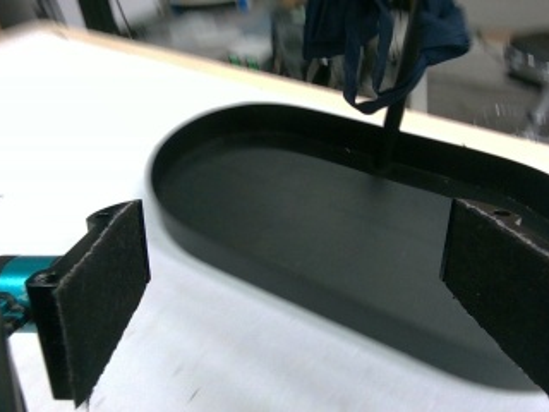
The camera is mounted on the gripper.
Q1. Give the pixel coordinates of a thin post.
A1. column 397, row 121

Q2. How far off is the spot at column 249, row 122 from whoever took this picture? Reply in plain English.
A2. The distance from the camera to the spot at column 249, row 122 is 0.320 m.

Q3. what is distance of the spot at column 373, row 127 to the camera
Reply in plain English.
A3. The camera's distance to the spot at column 373, row 127 comes out to 0.297 m.

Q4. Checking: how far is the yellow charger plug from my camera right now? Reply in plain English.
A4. I don't see the yellow charger plug anywhere in the frame.

